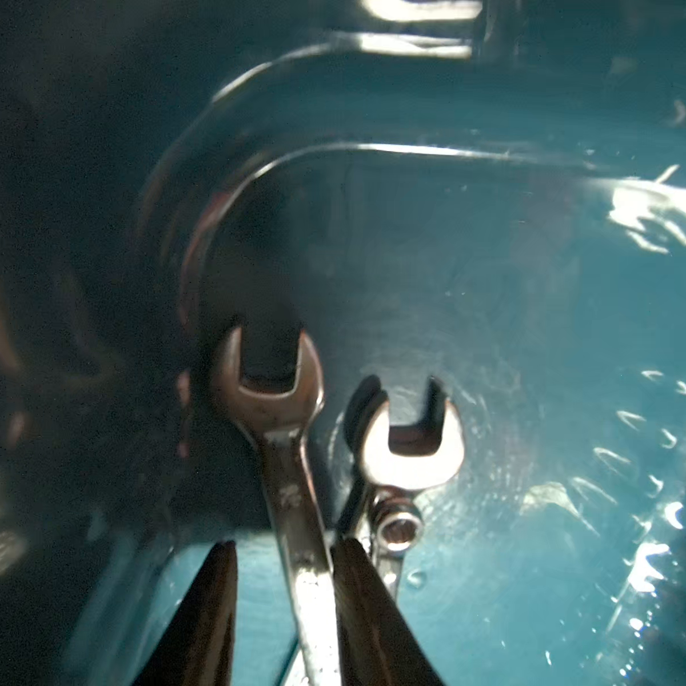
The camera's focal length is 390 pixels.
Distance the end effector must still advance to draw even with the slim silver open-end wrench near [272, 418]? 1.1 cm
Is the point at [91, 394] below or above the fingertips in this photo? above
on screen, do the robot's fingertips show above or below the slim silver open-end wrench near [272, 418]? below
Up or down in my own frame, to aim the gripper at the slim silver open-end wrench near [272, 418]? up
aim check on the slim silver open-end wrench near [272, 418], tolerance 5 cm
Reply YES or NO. YES
